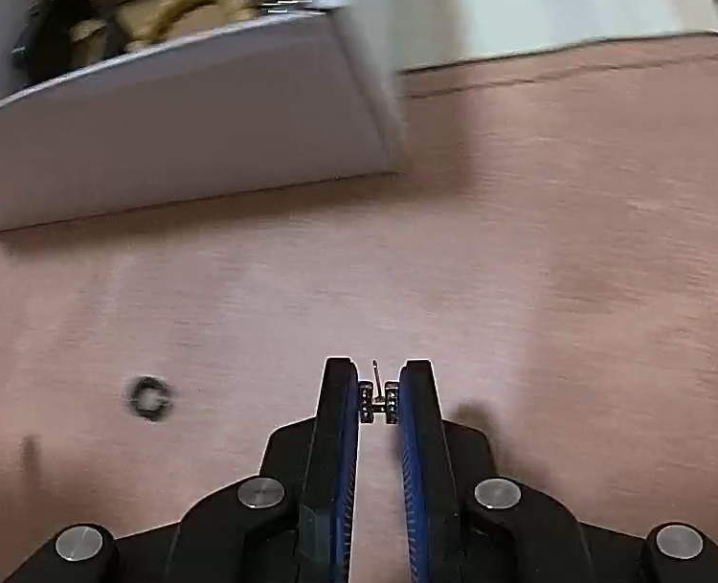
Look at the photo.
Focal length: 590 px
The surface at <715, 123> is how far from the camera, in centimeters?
Somewhere near 15 centimeters.
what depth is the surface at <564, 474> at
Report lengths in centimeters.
About 14 centimeters from the camera.
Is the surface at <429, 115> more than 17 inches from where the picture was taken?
Nope
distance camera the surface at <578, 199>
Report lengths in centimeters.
16 centimeters.
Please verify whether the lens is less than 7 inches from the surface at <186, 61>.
Yep
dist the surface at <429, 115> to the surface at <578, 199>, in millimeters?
About 55 millimeters apart.
